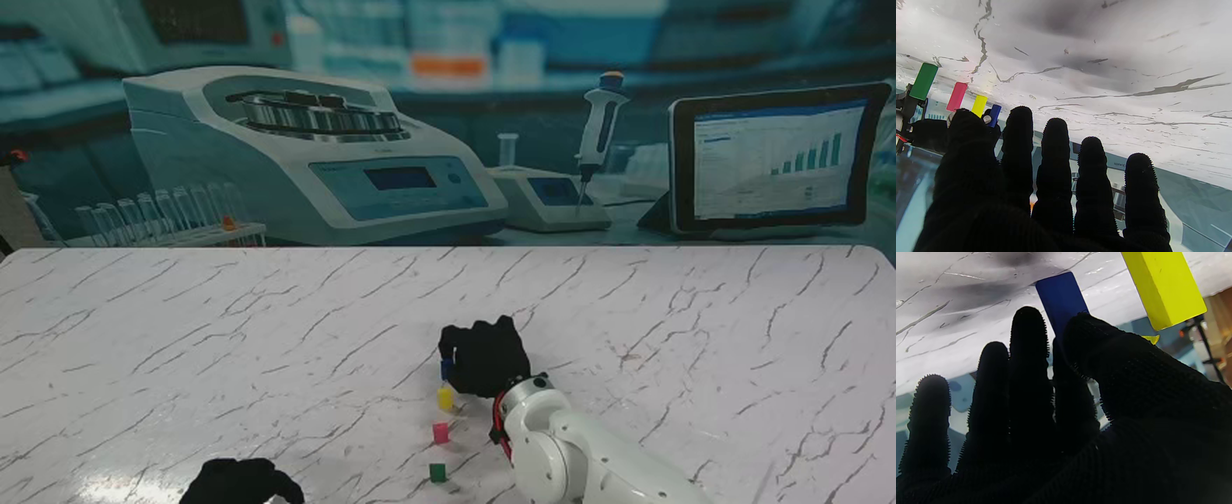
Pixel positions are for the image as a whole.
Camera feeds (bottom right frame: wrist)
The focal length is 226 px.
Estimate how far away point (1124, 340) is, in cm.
7.6
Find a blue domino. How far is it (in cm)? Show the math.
Pixel: (1059, 300)
Edge pixels: (1045, 311), (1082, 296)
Apparent span = √((1082 − 1045)² + (311 − 296)²) = 40 px
Real span ≈ 2.0 cm
Depth = focal length × real span ÷ apparent span = 226 × 2.0 ÷ 40 = 11.3 cm
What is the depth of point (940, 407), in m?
0.124
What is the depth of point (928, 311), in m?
0.100
